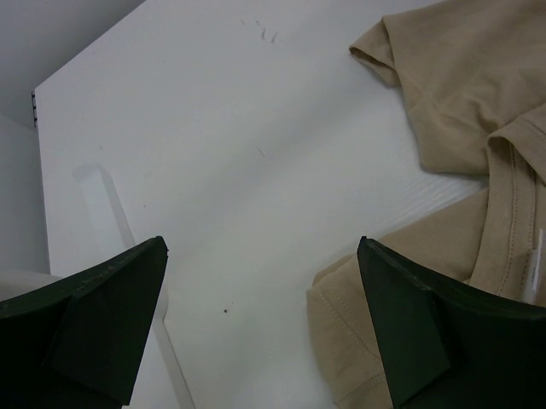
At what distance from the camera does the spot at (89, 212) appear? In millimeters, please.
371 millimeters
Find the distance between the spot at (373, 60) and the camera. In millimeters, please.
305 millimeters
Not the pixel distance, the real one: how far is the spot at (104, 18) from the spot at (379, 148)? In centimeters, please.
52.8 centimeters
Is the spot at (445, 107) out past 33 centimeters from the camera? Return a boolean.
False
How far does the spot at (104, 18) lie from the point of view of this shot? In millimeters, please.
549 millimeters
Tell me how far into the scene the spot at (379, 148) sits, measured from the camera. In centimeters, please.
28.0 centimeters
